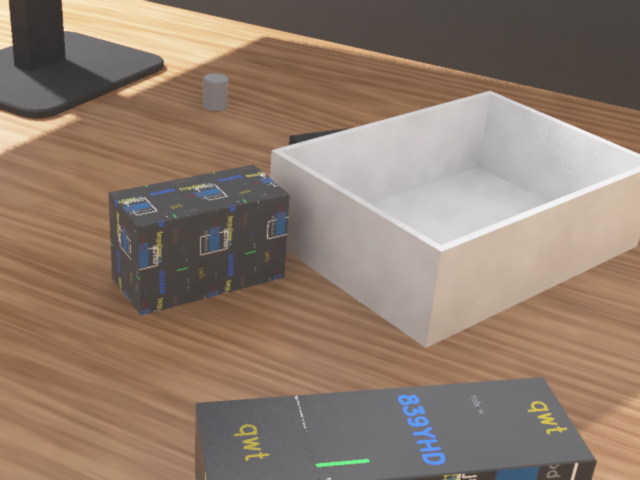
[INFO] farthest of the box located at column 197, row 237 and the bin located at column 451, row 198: The bin.
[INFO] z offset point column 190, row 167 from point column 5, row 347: 25.8 cm.
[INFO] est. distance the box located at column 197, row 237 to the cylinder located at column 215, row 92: 36.5 cm.
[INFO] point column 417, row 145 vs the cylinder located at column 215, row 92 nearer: Point column 417, row 145.
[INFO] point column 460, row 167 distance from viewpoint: 91.8 cm.
